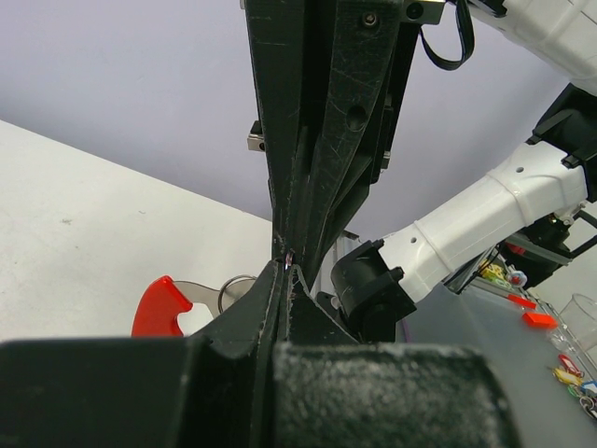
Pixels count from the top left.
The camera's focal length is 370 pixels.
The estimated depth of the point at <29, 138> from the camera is 23.0 inches.
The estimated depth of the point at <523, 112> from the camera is 22.9 inches.
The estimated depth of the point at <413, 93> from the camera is 22.8 inches.
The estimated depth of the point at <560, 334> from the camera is 28.1 inches.
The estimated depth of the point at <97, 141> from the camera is 26.0 inches.
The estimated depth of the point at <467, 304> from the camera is 27.4 inches.
